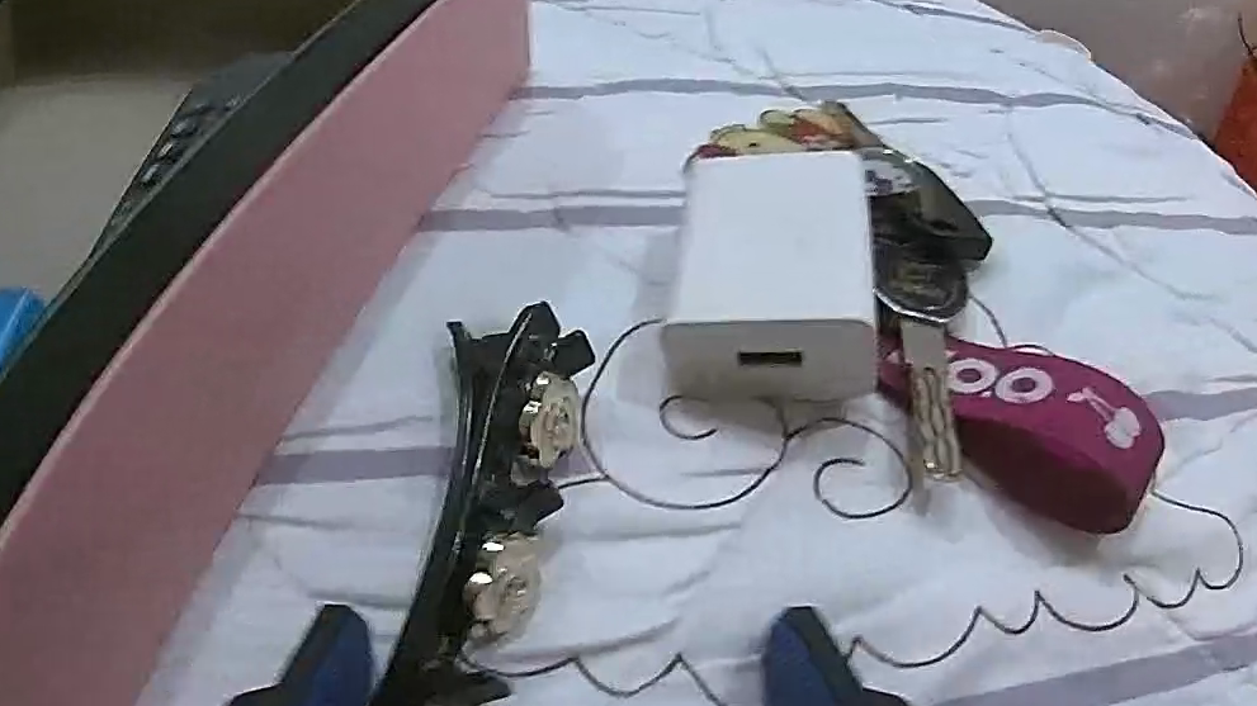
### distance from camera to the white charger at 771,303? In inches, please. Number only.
5.2

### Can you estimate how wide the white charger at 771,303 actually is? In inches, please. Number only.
1.4

